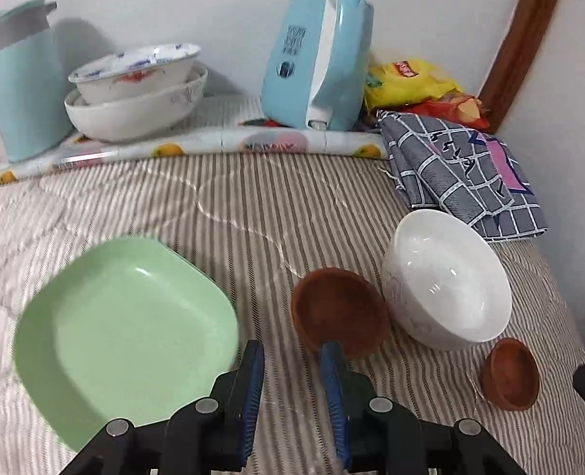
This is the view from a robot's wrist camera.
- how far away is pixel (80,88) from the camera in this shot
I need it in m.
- 0.255 m
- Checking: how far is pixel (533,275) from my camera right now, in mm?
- 320 mm
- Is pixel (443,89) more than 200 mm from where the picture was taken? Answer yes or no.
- yes
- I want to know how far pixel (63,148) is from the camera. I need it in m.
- 0.304 m
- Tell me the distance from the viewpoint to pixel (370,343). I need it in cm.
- 19.3 cm
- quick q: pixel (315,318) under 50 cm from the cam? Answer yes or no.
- yes
